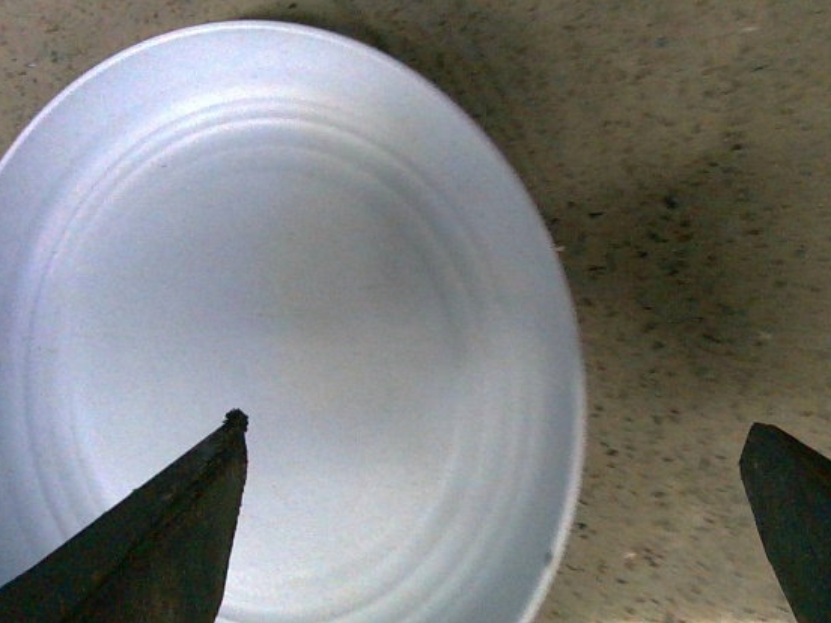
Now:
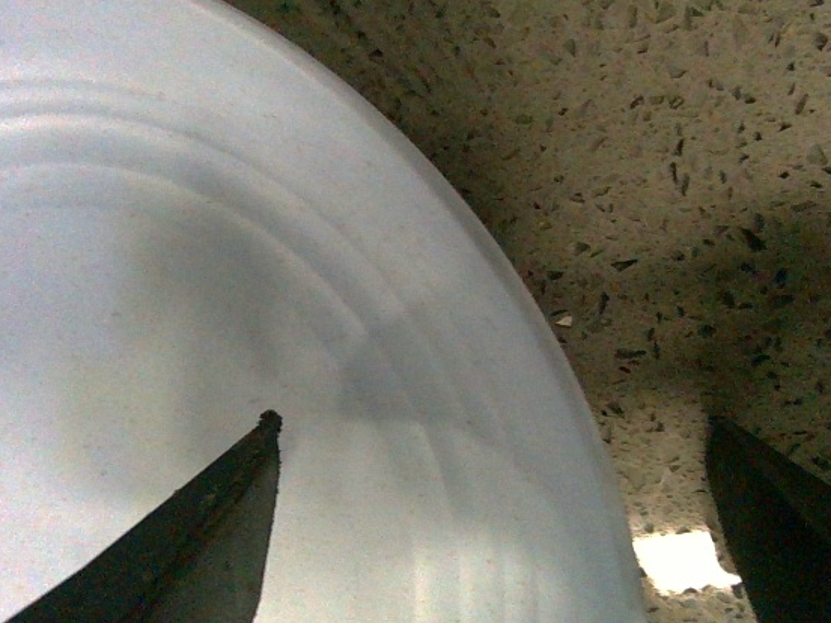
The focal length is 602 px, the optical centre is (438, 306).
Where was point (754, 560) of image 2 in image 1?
on the gripper
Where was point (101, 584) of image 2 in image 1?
on the gripper
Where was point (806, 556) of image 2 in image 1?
on the gripper
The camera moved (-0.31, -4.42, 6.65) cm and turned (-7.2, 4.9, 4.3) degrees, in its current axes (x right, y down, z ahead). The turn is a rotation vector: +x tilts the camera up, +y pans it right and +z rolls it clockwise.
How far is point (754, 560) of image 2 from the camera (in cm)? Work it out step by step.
In image 1: it moves with the camera, so can't triangulate
Estimated depth ≈ 8.6 cm
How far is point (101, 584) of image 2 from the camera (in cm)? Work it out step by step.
In image 1: it moves with the camera, so can't triangulate
Estimated depth ≈ 6.5 cm
